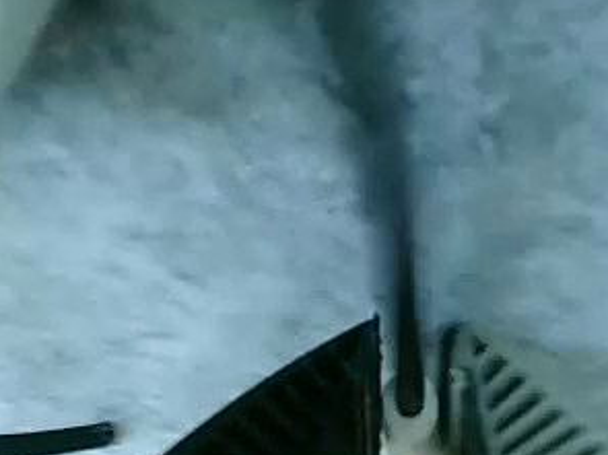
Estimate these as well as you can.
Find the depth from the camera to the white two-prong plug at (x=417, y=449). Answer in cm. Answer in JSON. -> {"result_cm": 12.5}
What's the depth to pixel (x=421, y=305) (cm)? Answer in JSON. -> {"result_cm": 11.8}
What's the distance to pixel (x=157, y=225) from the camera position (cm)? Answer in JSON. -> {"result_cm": 12.4}
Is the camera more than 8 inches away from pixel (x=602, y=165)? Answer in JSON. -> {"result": false}
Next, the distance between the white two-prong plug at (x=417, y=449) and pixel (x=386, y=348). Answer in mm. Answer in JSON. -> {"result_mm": 14}
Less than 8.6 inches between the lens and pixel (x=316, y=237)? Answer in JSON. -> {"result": true}
